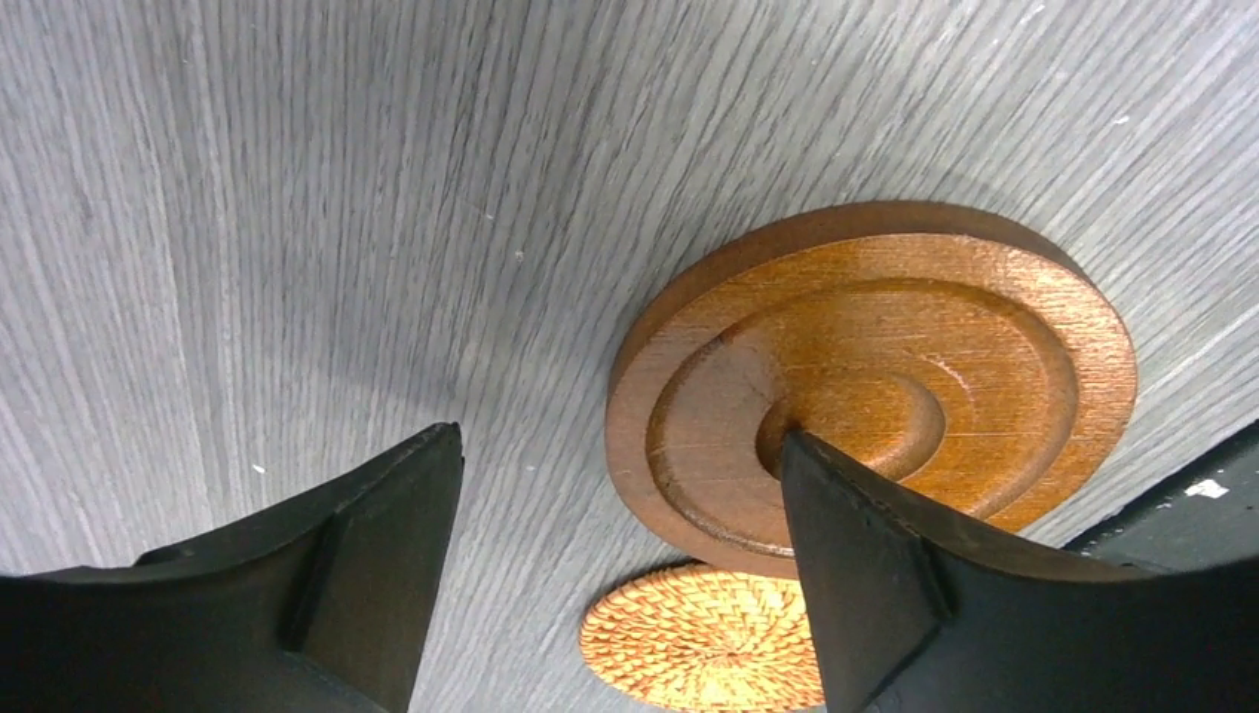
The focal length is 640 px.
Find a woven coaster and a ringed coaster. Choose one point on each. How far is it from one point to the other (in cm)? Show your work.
Woven coaster: pixel (697, 642), depth: about 21.6 cm
Ringed coaster: pixel (898, 327), depth: about 12.1 cm
Offset across the image: about 10.5 cm
Depth offset = 21.6 - 12.1 = 9.5 cm
Straight-line distance = sqrt(offset across the image^2 + depth offset^2) = sqrt(10.5^2 + 9.5^2) = 14.2 cm
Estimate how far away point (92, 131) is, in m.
0.110
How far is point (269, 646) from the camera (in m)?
0.071
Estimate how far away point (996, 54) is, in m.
0.096
